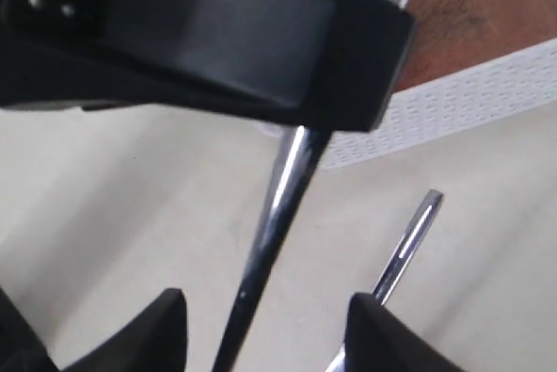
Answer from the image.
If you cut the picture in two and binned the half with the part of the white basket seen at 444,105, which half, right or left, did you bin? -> Right
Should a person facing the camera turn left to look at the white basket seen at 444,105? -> Yes
